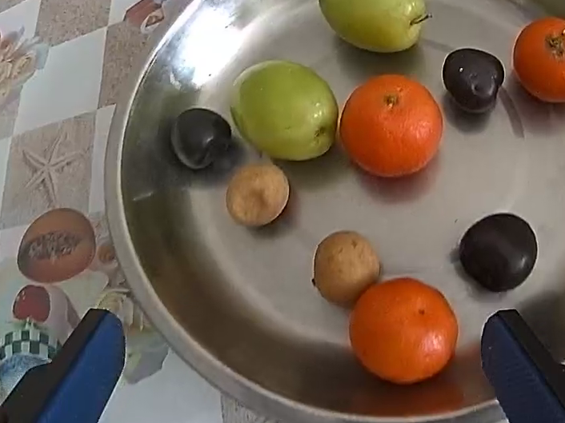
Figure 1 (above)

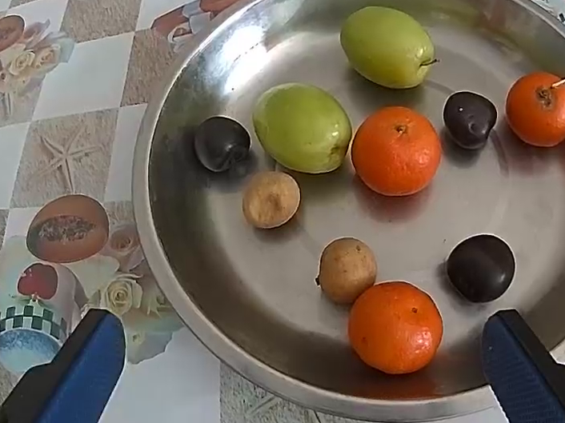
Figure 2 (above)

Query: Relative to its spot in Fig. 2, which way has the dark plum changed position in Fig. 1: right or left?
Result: left
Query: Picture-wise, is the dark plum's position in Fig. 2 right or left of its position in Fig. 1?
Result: right
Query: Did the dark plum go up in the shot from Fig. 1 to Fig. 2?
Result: no
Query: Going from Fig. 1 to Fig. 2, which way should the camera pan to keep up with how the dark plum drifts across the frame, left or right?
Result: right
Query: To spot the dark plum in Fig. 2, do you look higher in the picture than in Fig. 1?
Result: no
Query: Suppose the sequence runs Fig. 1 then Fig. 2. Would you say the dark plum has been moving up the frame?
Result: no
